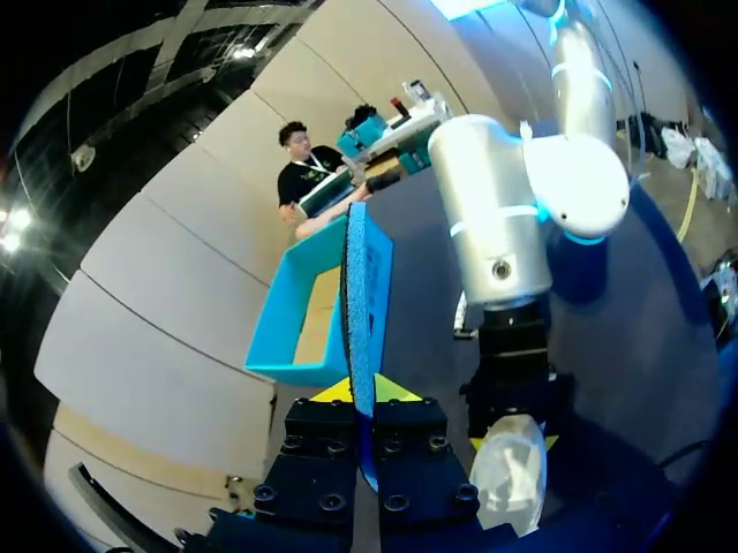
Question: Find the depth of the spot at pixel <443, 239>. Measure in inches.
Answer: 20.8 in.

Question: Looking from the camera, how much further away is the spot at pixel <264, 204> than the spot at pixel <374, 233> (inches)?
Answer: 63.9 in.

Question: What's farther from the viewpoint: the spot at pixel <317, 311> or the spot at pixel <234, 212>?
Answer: The spot at pixel <234, 212>.

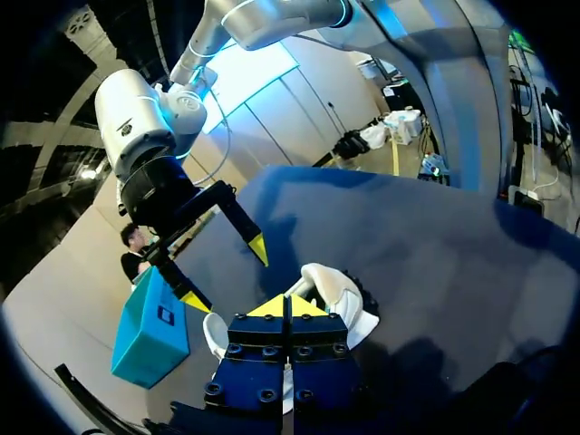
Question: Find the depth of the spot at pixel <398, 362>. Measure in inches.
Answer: 6.0 in.

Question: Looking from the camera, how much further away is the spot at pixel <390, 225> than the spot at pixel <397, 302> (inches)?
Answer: 3.7 in.

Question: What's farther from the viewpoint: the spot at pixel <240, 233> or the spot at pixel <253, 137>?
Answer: The spot at pixel <253, 137>.

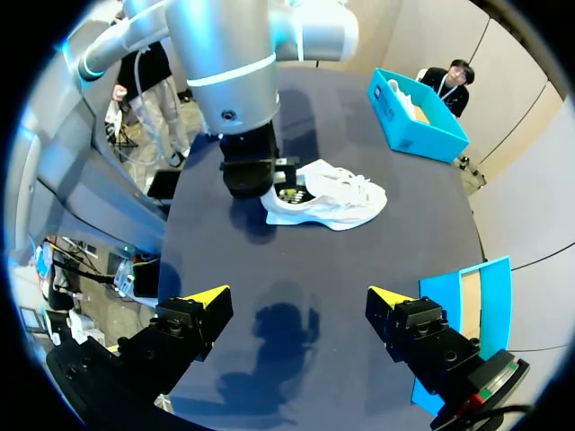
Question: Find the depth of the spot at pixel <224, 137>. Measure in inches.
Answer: 8.7 in.

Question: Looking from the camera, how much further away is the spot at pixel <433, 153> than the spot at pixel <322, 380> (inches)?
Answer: 8.5 in.

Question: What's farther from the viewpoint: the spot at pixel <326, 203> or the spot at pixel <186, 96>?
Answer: The spot at pixel <186, 96>.

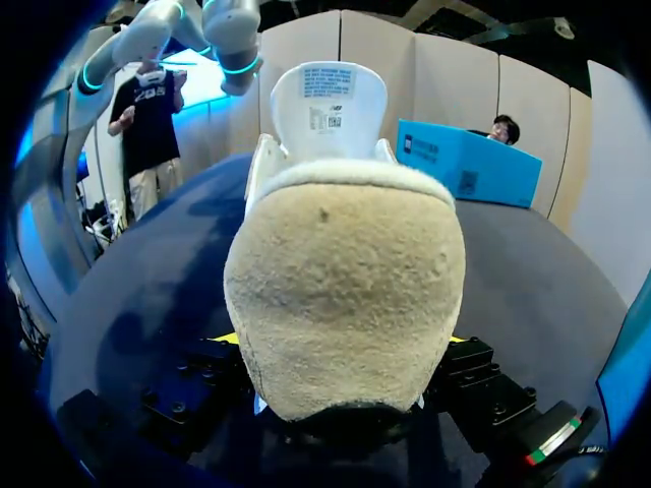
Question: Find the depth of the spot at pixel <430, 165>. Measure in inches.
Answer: 17.3 in.

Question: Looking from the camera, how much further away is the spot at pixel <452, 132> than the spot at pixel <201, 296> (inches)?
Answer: 6.8 in.

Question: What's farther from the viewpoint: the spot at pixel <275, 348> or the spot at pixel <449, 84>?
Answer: The spot at pixel <449, 84>.

